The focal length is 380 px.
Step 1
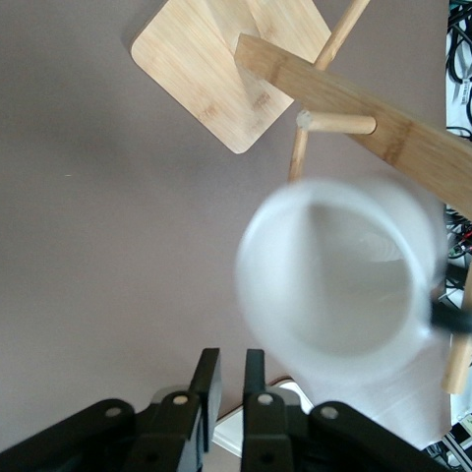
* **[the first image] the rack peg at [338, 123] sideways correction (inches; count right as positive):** +2
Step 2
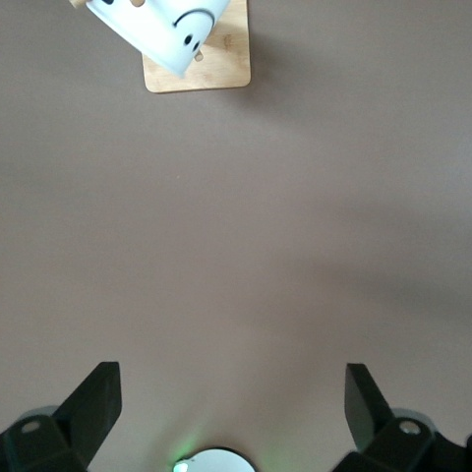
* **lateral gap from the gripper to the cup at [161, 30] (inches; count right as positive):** -3
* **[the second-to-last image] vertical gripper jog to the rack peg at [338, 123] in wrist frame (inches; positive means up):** +5
